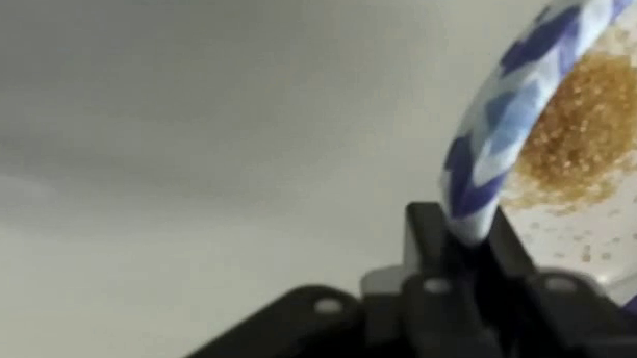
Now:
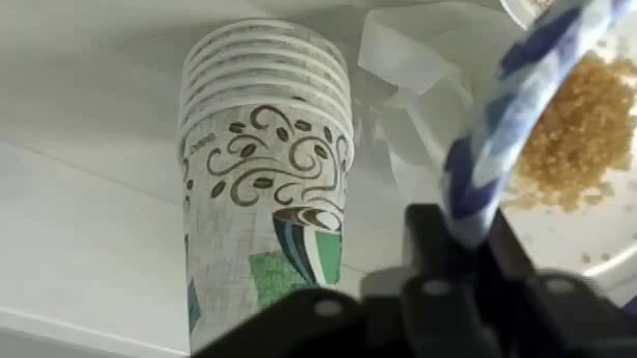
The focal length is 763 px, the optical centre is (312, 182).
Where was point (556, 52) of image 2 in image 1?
moved
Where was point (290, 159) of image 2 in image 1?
out of view
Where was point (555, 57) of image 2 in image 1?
moved
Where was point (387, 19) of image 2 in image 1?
hidden
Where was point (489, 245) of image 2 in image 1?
on the gripper
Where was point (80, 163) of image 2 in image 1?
out of view
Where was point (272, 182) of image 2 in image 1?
out of view
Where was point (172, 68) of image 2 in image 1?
hidden
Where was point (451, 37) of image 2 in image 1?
out of view
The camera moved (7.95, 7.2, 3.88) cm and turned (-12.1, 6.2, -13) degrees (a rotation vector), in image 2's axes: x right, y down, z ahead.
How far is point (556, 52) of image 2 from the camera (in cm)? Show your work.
In image 1: it moved, so can't triangulate
Estimated depth ≈ 12.5 cm
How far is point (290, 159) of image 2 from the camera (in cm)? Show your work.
In image 1: out of view, so can't triangulate
Estimated depth ≈ 34.0 cm
